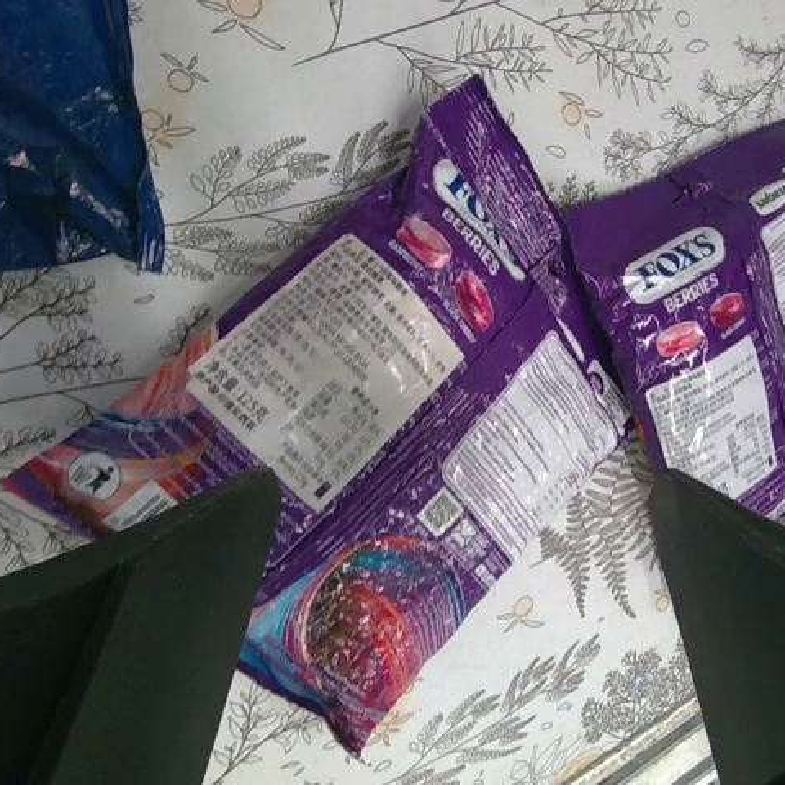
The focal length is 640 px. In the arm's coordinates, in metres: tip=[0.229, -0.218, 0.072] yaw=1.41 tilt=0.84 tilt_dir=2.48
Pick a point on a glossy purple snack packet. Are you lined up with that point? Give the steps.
Glossy purple snack packet: pixel (414, 372)
Spot straight below the gripper: (408, 450)
Error right in the image: about 0.002 m
Error up in the image: about 0.023 m
Image right, in the arm's axes = (cos(yaw), sin(yaw)) = (cos(1.41), sin(1.41)) = (0.160, 0.987)
Image up, in the arm's axes = (-sin(yaw), cos(yaw)) = (-0.987, 0.160)
Move = error right * image right + error up * image up = 0.002 * (0.160, 0.987) + 0.023 * (-0.987, 0.160) = (-0.022, 0.006) m
New position = tip + move = (0.229, -0.218) + (-0.022, 0.006) = (0.207, -0.212) m
Length of the move = sqrt((-0.022)^2 + 0.006^2) = 0.023 m
Lined up (within 0.02 m)? 0.023 >= 0.02, so no
